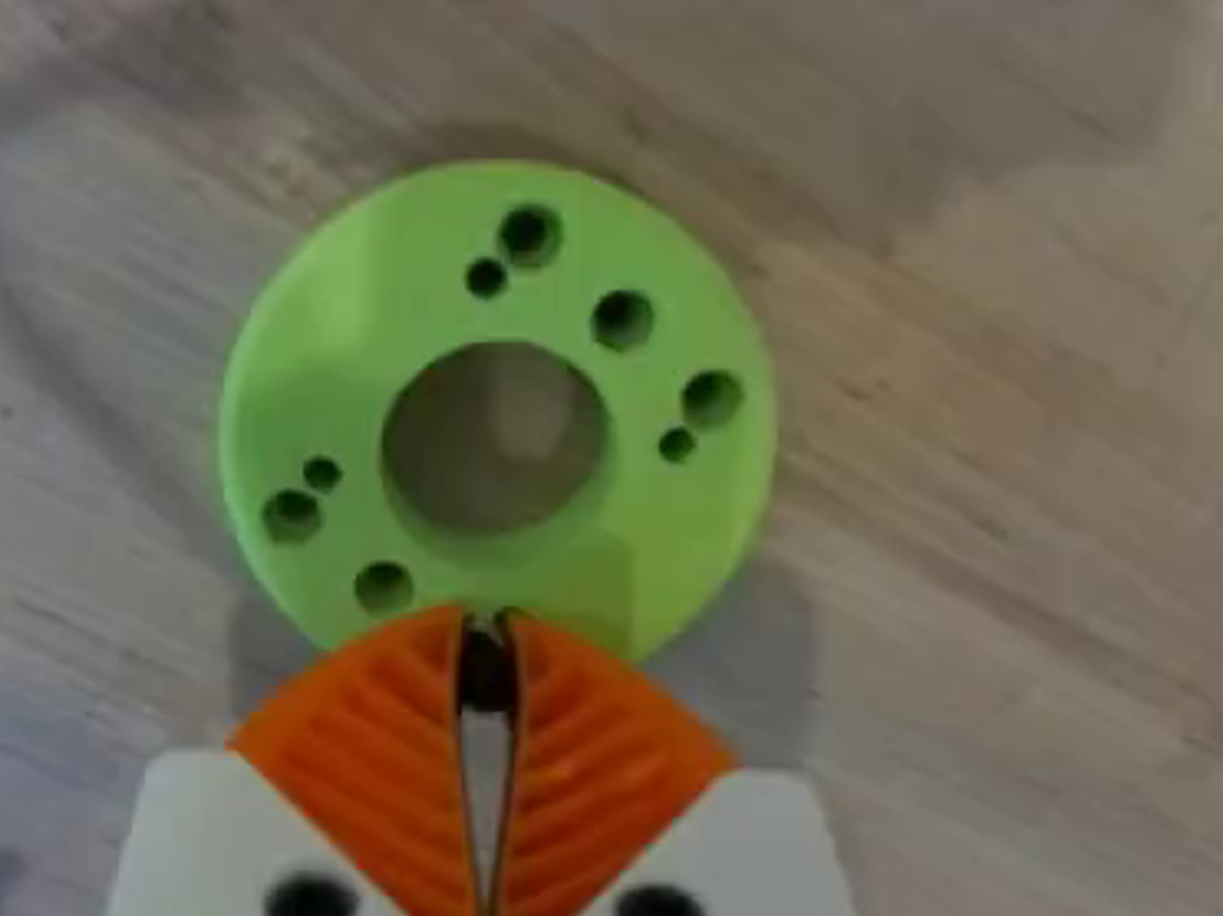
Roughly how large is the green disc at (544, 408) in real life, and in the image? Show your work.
Real size ≈ 8.5 cm
Endpoints: (227, 395), (773, 418)
Size in the image = √((773 − 227)² + (418 − 395)²) = 546 px
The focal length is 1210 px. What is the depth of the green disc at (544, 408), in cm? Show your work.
Depth = focal length × real size / size in the image = 1210 × 8.5 / 546 = 18.8 cm
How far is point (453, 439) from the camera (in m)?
0.203
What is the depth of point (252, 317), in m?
0.183
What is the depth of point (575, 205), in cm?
17.6
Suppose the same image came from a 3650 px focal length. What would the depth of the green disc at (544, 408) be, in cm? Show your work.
Depth = focal length × real size / size in the image = 3650 × 8.5 / 546 = 56.8 cm
